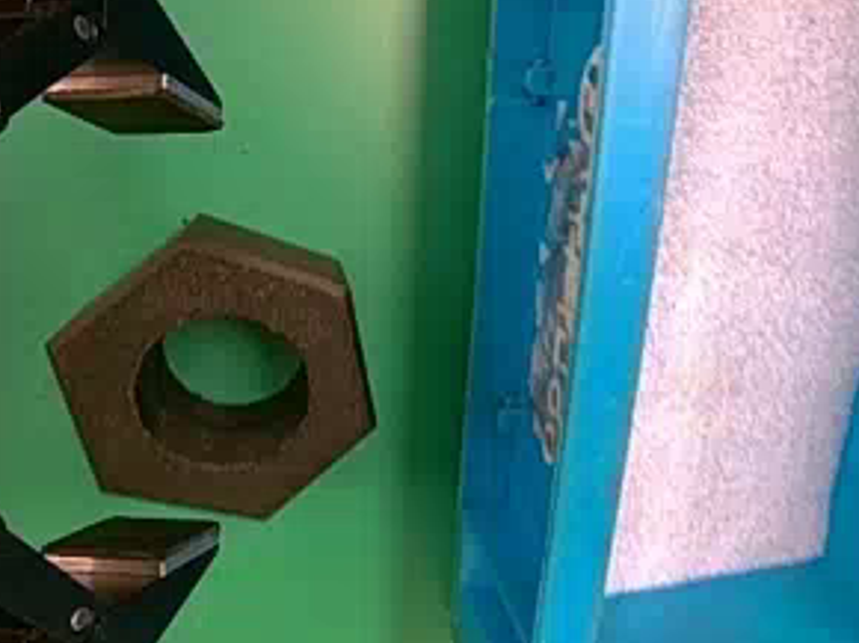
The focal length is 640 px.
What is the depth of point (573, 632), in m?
0.20
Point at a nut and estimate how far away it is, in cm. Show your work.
Pixel: (185, 448)
Edges: (97, 476), (342, 279)
Span in pixels = sqrt((342 - 97)^2 + (476 - 279)^2) = 314 px
Real span ≈ 9.5 cm
Distance from the camera = focal length * real span / span in pixels = 640 * 9.5 / 314 = 19.4 cm
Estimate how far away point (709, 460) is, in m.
0.31
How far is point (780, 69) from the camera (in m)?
0.26
